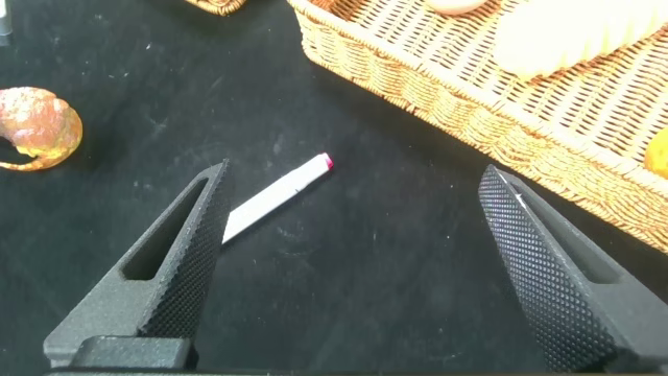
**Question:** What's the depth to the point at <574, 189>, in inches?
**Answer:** 9.4 inches.

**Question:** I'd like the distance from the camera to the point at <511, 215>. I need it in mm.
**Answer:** 106 millimetres.

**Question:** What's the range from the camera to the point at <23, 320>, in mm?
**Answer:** 292 millimetres.

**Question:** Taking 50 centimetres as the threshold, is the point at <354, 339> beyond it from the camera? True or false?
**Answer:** False.

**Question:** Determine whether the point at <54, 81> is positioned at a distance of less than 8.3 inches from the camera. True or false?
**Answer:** False.

